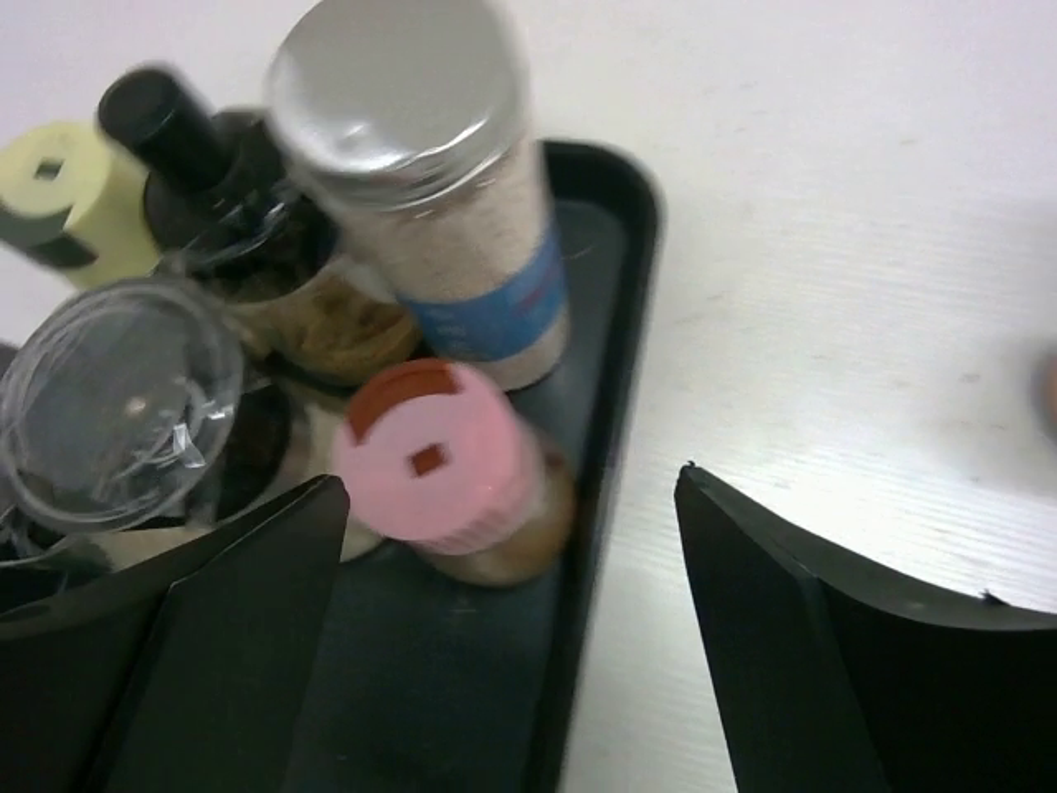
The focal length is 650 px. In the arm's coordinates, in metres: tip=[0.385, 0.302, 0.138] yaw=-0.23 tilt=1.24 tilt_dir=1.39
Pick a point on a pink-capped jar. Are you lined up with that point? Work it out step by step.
Pink-capped jar: at (440, 463)
Spot straight below the gripper: (516, 495)
Offset right in the picture: about -0.017 m
Offset up in the picture: about 0.007 m
Picture right, in the arm's axes = (cos(yaw), sin(yaw)) = (cos(-0.23), sin(-0.23)) = (0.974, -0.228)
Picture up, in the arm's axes = (-sin(yaw), cos(yaw)) = (0.228, 0.974)
Move = offset right * picture right + offset up * picture up = -0.017 * (0.974, -0.228) + 0.007 * (0.228, 0.974) = (-0.015, 0.011) m
Goal = tip + move = (0.385, 0.302) + (-0.015, 0.011) = (0.370, 0.313) m
Distance to move = sqrt((-0.015)^2 + 0.011^2) = 0.019 m
Lined up (within 0.02 m)? 0.019 < 0.02, so yes
